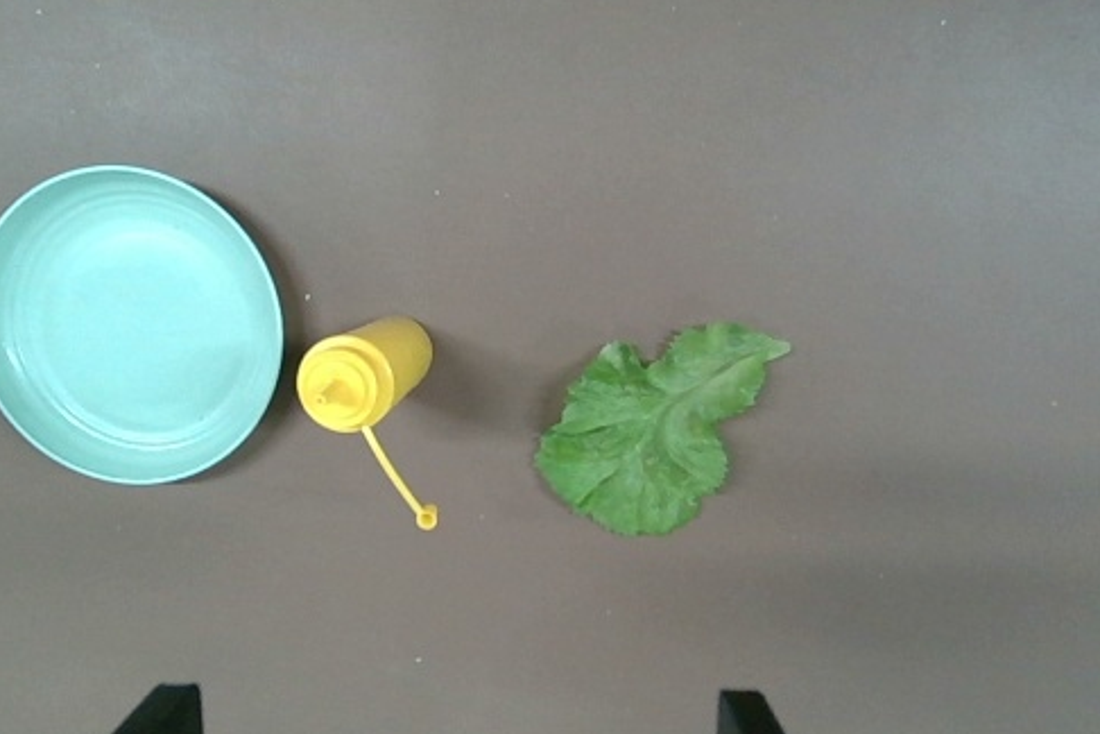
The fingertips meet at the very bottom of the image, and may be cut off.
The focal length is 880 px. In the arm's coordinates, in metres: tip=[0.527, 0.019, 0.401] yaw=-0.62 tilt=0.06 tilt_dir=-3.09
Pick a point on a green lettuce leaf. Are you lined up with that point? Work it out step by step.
Green lettuce leaf: pixel (634, 454)
Going straight down, the gripper lands at: (532, 387)
Gap right in the image ≈ 0.065 m
Gap up in the image ≈ -0.042 m
Image right, in the arm's axes = (cos(yaw), sin(yaw)) = (cos(-0.62), sin(-0.62)) = (0.814, -0.581)
Image up, in the arm's axes = (-sin(yaw), cos(yaw)) = (0.581, 0.814)
Move = gap right × image right + gap up × image up = 0.065 × (0.814, -0.581) + (-0.042) × (0.581, 0.814) = (0.029, -0.072) m
Goal = tip + move = (0.527, 0.019) + (0.029, -0.072) = (0.556, -0.053) m
Length of the move = √(0.029² + (-0.072)²) = 0.078 m
Lined up (within 0.02 m)? 0.078 ≥ 0.02, so no
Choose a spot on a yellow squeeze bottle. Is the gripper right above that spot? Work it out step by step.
Yellow squeeze bottle: pixel (363, 370)
Going straight down, the gripper lands at: (532, 387)
Gap right in the image ≈ -0.074 m
Gap up in the image ≈ 0.032 m
Image right, in the arm's axes = (cos(yaw), sin(yaw)) = (cos(-0.62), sin(-0.62)) = (0.814, -0.581)
Image up, in the arm's axes = (-sin(yaw), cos(yaw)) = (0.581, 0.814)
Move = gap right × image right + gap up × image up = -0.074 × (0.814, -0.581) + 0.032 × (0.581, 0.814) = (-0.042, 0.069) m
Goal = tip + move = (0.527, 0.019) + (-0.042, 0.069) = (0.485, 0.088) m
Length of the move = √((-0.042)² + 0.069²) = 0.081 m
Lined up (within 0.02 m)? 0.081 ≥ 0.02, so no
